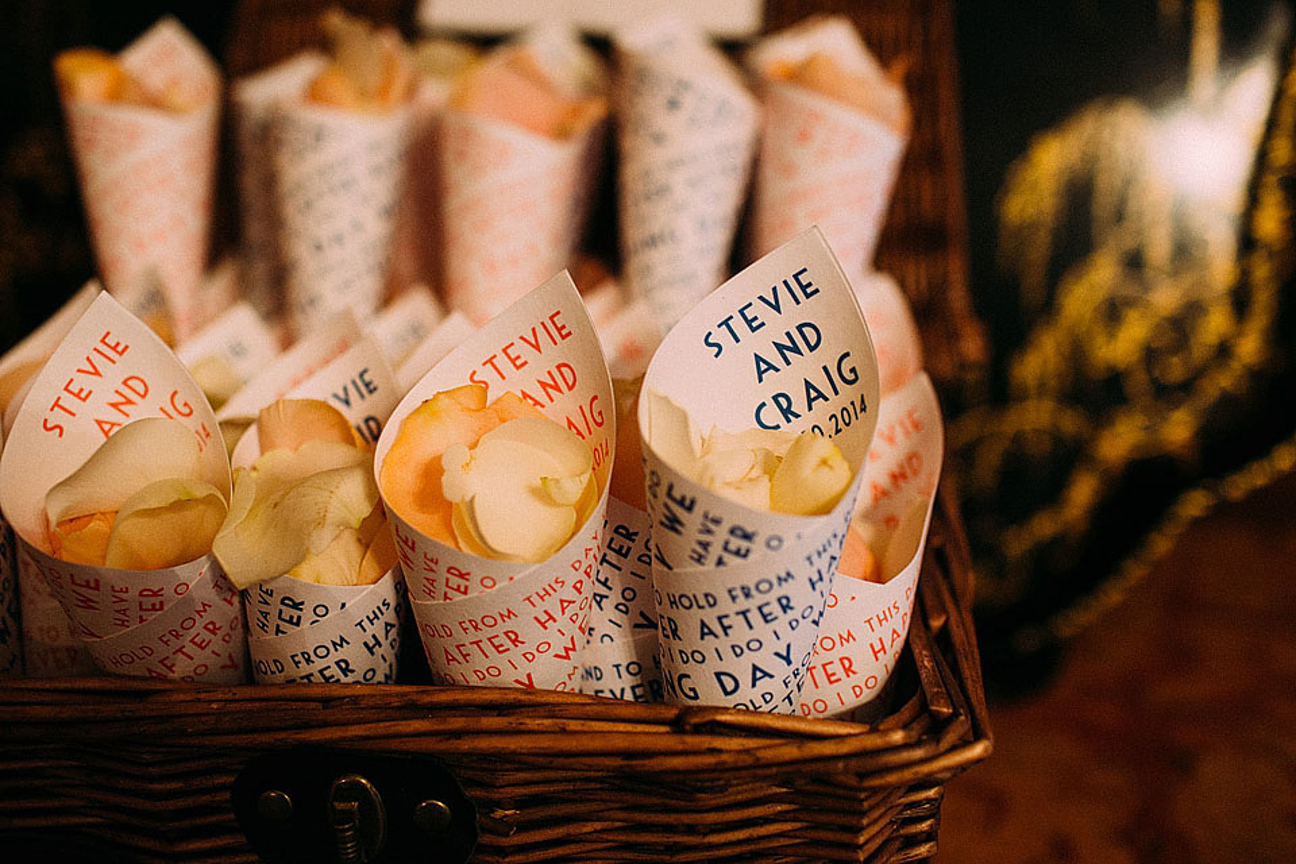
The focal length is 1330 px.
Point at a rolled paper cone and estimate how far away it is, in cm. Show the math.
Position in the image: (724, 542)
Endpoints: (720, 704), (789, 242)
Span in the image = √((789 − 720)² + (704 − 242)²) = 467 px
Physical span ≈ 13.0 cm
Depth = focal length × physical span / span in the image = 1330 × 13.0 / 467 = 37.0 cm
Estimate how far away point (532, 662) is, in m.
0.38
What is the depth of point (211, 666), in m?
0.40
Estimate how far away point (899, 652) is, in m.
0.40
